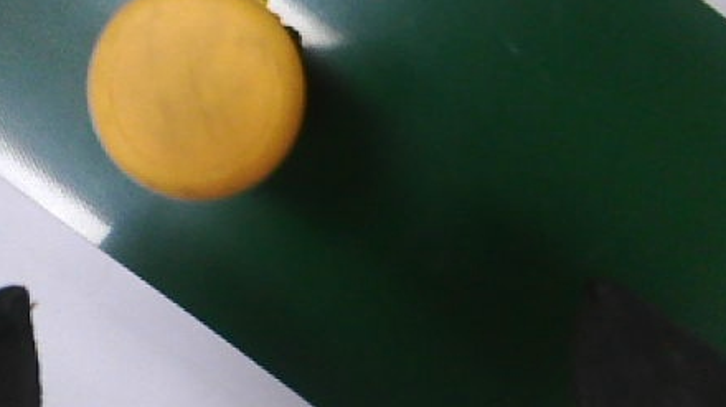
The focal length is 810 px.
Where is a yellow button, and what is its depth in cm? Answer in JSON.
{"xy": [197, 71], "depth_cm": 13.3}
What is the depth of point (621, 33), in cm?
21.1
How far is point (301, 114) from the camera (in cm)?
13.9
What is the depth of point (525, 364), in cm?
21.7
